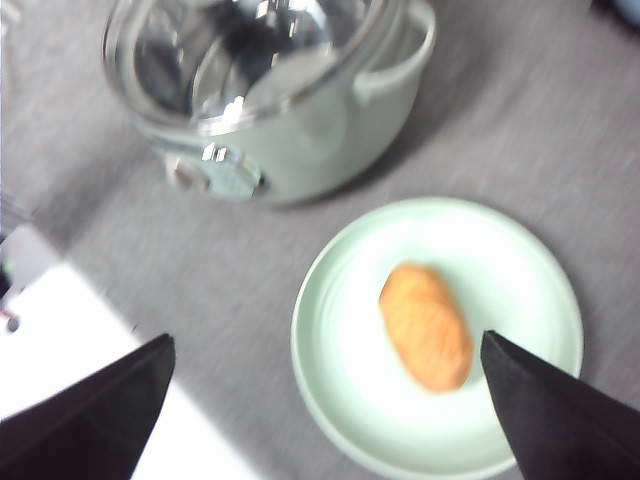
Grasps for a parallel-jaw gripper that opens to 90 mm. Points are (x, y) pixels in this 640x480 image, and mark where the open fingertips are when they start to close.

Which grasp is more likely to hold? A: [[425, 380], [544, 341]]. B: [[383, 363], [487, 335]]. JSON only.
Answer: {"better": "B", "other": "finger_hits_object"}

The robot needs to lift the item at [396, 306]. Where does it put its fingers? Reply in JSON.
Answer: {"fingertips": [[377, 347], [475, 308]]}

